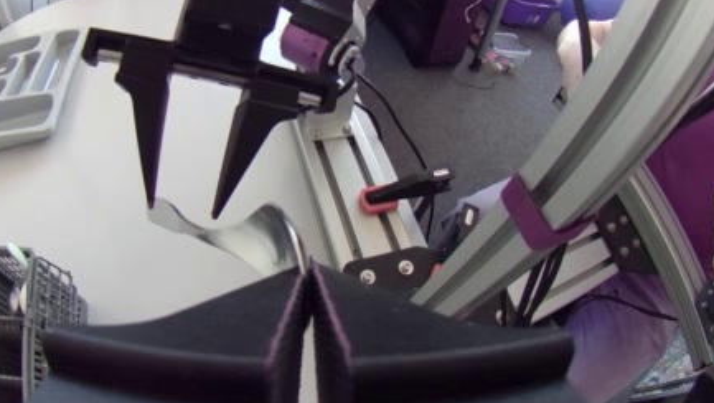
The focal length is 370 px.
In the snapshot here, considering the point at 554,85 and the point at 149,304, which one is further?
the point at 554,85

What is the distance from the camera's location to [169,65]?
17.7 centimetres

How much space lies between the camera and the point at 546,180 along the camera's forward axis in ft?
0.439

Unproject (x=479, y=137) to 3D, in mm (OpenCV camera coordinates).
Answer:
(561, -279, 1629)

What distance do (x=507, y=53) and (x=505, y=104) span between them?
337mm

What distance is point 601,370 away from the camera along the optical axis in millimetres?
489

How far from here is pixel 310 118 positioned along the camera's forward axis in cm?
42.3

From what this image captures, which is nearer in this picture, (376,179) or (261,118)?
(261,118)

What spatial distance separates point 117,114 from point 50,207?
17.1cm

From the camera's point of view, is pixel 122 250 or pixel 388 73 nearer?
pixel 122 250

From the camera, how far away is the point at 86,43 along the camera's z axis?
0.523 ft

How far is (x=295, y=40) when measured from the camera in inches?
14.43

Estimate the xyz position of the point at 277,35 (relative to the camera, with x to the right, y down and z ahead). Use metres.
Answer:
(-0.135, -0.292, 0.603)

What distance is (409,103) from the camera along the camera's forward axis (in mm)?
1664

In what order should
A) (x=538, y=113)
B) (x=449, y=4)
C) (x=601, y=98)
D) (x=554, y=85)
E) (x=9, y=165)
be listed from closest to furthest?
1. (x=601, y=98)
2. (x=9, y=165)
3. (x=449, y=4)
4. (x=538, y=113)
5. (x=554, y=85)

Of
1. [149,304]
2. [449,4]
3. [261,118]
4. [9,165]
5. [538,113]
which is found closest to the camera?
[261,118]

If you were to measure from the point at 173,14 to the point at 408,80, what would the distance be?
132.8cm

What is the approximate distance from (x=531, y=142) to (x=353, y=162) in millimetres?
1551

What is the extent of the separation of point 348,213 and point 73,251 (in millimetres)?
316

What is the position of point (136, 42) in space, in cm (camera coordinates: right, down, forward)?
(-11.9, -8.7, 16.5)

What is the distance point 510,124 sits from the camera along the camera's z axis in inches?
67.98

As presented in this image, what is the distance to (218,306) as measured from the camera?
0.065 m

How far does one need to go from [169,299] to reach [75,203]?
18.2 centimetres
